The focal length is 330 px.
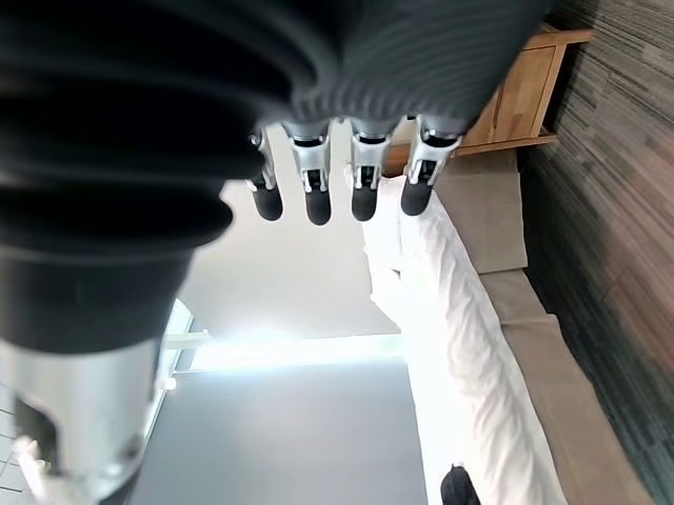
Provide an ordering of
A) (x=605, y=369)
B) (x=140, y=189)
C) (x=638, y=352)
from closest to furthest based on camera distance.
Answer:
(x=140, y=189)
(x=638, y=352)
(x=605, y=369)

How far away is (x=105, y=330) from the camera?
2.71 inches

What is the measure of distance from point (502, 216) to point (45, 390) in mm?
1296

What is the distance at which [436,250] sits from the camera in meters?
1.14

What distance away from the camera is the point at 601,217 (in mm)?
1126

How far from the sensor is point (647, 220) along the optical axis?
935 mm

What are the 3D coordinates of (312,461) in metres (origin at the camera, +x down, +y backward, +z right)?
(1.134, -1.956, -0.050)

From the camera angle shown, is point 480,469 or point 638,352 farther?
point 638,352

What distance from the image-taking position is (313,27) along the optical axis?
6.3 centimetres

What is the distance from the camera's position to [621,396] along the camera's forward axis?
3.613 feet

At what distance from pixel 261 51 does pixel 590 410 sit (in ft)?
3.40

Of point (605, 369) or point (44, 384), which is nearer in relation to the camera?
point (44, 384)

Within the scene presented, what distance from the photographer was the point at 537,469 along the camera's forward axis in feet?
2.38

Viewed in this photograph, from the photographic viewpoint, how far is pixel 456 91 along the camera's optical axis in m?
0.09

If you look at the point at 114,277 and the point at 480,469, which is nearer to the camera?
the point at 114,277

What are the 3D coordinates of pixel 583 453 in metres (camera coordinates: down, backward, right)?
(0.414, -0.735, 0.586)

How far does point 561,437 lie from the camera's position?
0.76 meters

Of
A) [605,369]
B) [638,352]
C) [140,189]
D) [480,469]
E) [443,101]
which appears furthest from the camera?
[605,369]

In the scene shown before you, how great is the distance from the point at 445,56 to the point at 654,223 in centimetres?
122.9

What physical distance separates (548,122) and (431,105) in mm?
1684

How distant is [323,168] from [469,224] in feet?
3.70

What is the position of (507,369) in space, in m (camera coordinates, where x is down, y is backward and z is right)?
(0.262, -0.858, 0.480)
